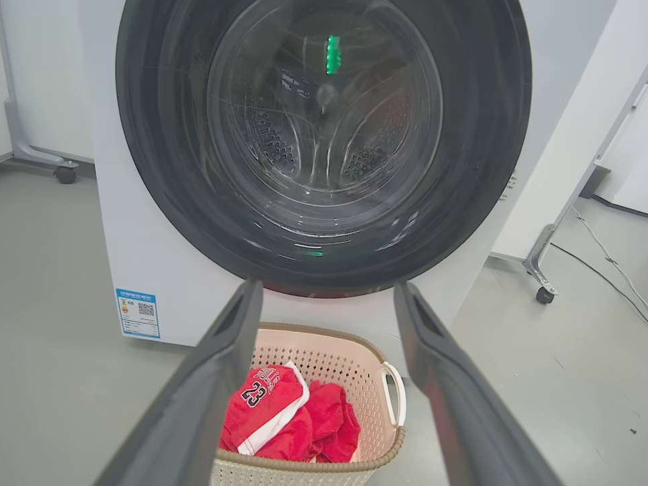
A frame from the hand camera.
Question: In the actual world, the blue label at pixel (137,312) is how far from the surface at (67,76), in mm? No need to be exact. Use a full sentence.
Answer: From the blue label at pixel (137,312) to the surface at (67,76) it is 781 millimeters.

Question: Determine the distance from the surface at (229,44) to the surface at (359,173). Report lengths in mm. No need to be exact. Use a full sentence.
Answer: A string stretched from the surface at (229,44) to the surface at (359,173) would measure 223 millimeters.

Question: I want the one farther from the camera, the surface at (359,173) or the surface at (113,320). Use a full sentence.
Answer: Out of the surface at (359,173) and the surface at (113,320), the one further from the camera is the surface at (113,320).

